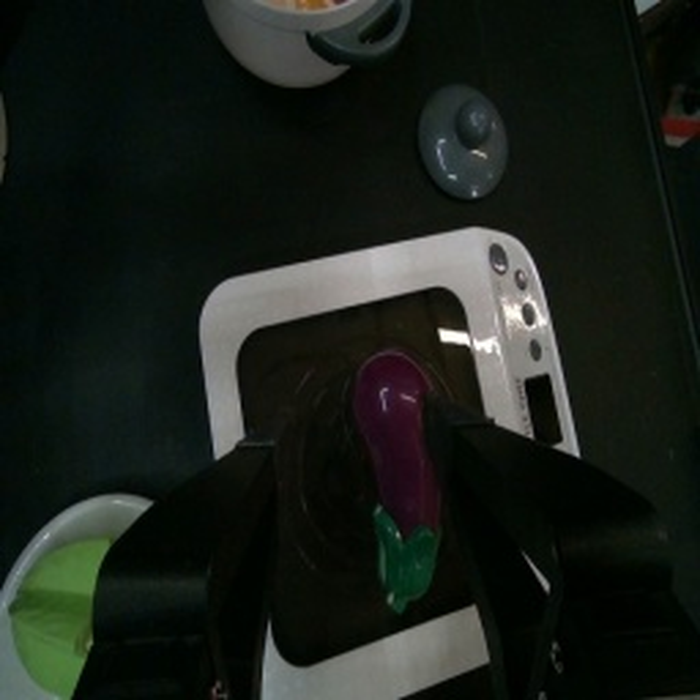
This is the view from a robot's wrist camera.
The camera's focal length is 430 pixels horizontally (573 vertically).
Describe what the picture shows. A black gripper is positioned around a toy eggplant over a white toy stove-like appliance on a dark table, with a pot, a grey lid and a bowl holding something green nearby.
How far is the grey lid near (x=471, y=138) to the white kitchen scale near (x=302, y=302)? 0.134 m
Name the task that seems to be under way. Picking up or placing a toy eggplant
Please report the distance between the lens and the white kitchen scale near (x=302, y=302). 0.207 m
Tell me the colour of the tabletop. The tabletop is black.
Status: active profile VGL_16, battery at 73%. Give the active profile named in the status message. VGL_16
